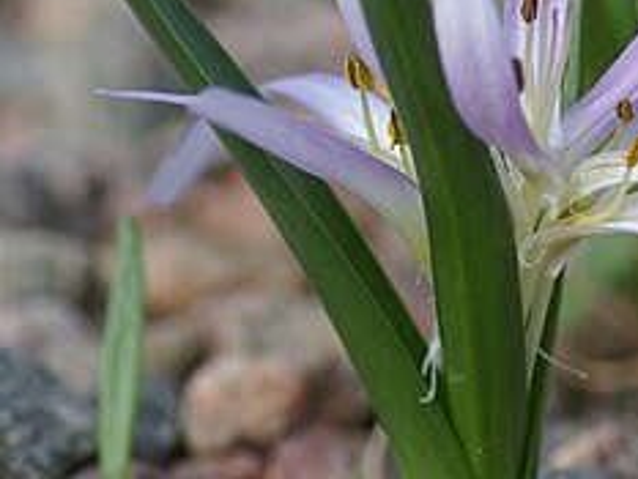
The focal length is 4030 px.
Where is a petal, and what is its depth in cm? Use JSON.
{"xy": [308, 151], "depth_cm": 23.3}
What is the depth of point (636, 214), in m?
0.24
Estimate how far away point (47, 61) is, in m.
0.36
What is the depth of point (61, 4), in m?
0.38
